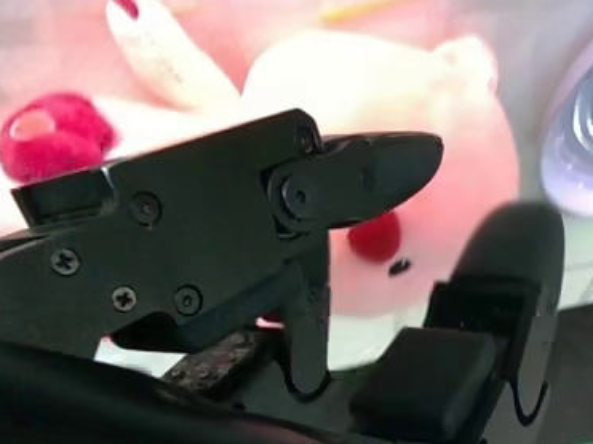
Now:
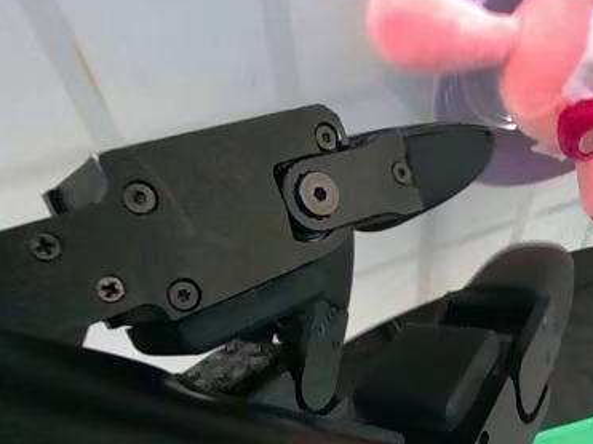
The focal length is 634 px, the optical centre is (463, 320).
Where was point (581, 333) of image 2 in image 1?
out of view
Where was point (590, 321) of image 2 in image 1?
out of view
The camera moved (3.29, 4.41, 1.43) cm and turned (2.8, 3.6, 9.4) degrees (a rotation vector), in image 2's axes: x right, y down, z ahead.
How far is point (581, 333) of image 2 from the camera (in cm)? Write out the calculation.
Same point in image 1: out of view, so can't triangulate
Estimated depth ≈ 98.1 cm
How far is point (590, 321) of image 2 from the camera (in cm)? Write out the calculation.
Same point in image 1: out of view, so can't triangulate
Estimated depth ≈ 99.4 cm
